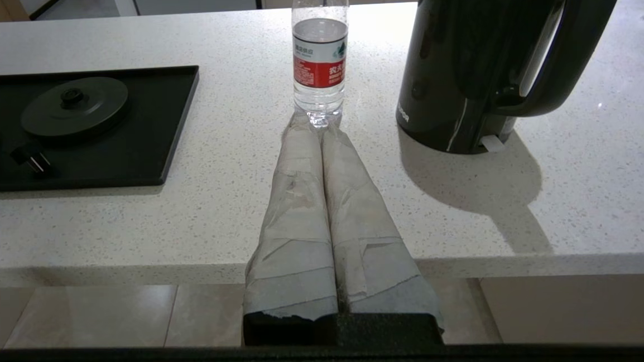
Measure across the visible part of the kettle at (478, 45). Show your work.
Physical size ~ 15.3 cm
Edge pixels: (412, 32), (585, 66)
Size in the image = sqrt((585 - 412)**2 + (66 - 32)**2) = 176 px
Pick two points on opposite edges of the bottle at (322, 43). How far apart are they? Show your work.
Physical size ~ 5.8 cm
Edge pixels: (293, 42), (346, 44)
Size in the image = sqrt((346 - 293)**2 + (44 - 42)**2) = 53 px
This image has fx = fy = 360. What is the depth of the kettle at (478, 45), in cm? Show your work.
Depth = focal length * physical size / size in the image = 360 * 15.3 / 176 = 31.3 cm
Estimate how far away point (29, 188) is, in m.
0.398
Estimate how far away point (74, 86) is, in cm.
50.6
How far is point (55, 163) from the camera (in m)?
0.424
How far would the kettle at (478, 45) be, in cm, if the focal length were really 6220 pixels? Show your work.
Depth = focal length * physical size / size in the image = 6220 * 15.3 / 176 = 540.7 cm
